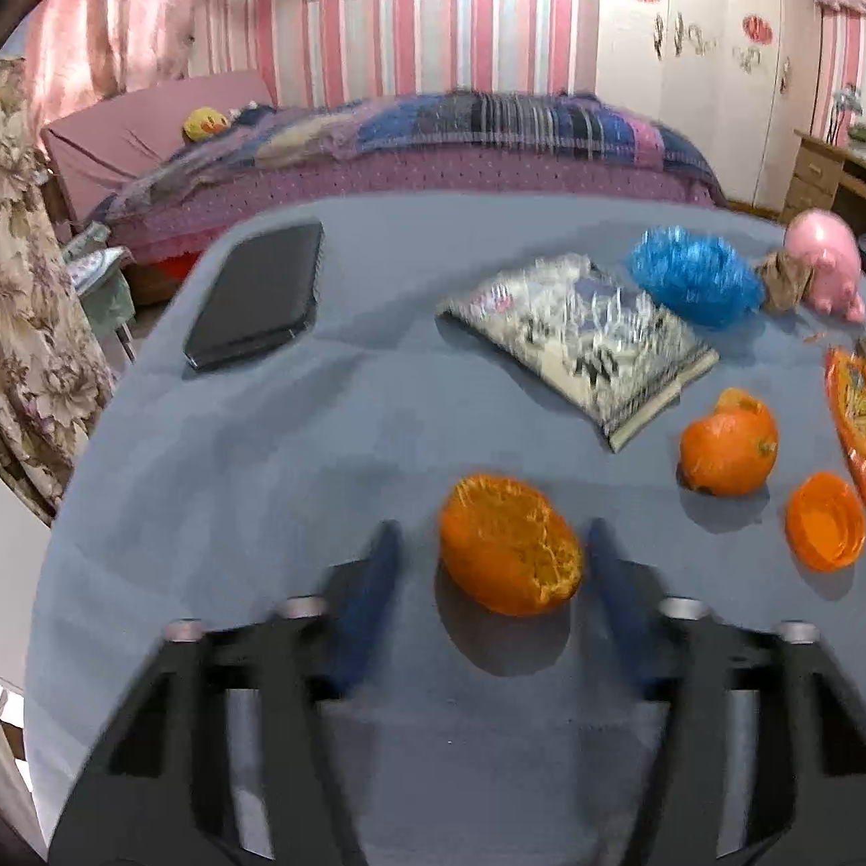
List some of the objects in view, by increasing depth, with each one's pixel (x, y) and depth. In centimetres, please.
1. orange plastic cap: [826, 520]; 12.5 cm
2. white patterned pouch: [620, 356]; 17.4 cm
3. blue plastic bag: [703, 280]; 19.9 cm
4. black rectangular case: [263, 295]; 21.2 cm
5. crumpled brown paper: [785, 278]; 22.3 cm
6. plaid blanket: [577, 127]; 88.5 cm

